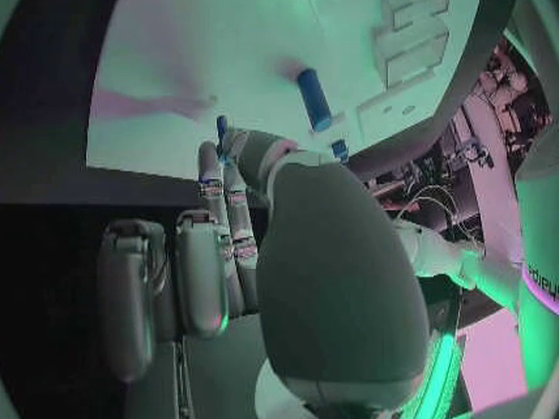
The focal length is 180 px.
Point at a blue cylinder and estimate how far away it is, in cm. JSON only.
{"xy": [319, 112], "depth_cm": 11.2}
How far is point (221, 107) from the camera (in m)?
0.14
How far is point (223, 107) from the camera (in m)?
0.14
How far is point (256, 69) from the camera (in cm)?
11.7
